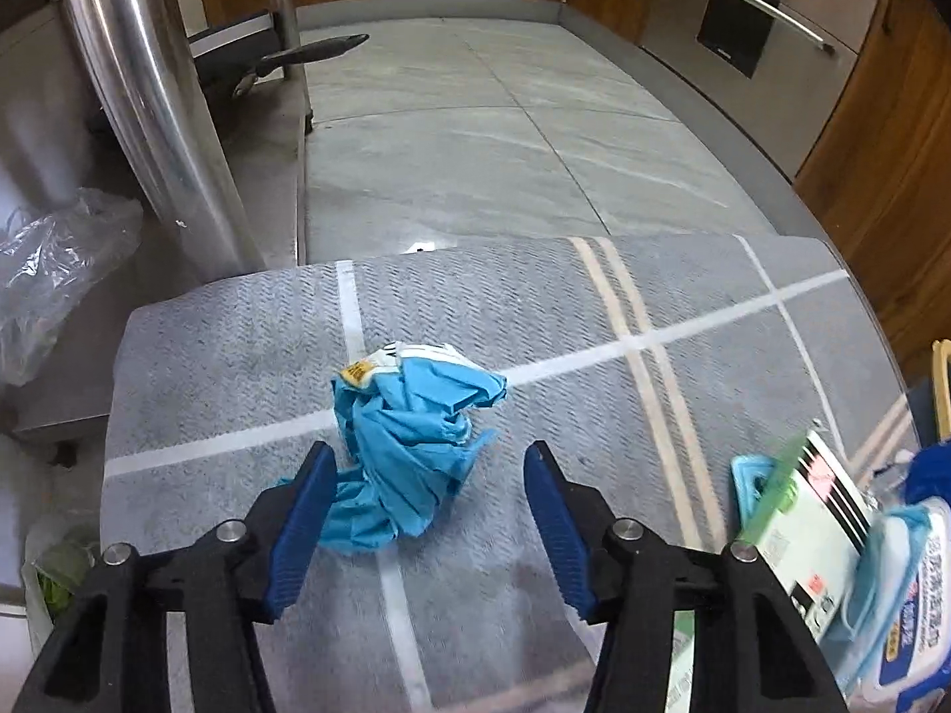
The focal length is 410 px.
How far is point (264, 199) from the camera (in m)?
0.382
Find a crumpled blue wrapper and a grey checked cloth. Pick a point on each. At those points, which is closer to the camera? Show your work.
Crumpled blue wrapper: pixel (410, 437), depth ≈ 11.5 cm
Grey checked cloth: pixel (570, 330), depth ≈ 17.0 cm
Comparison: 11.5 < 17.0
Answer: crumpled blue wrapper
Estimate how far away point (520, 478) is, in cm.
13.9
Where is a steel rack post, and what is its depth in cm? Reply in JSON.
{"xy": [150, 104], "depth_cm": 9.6}
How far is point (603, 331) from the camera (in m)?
0.170
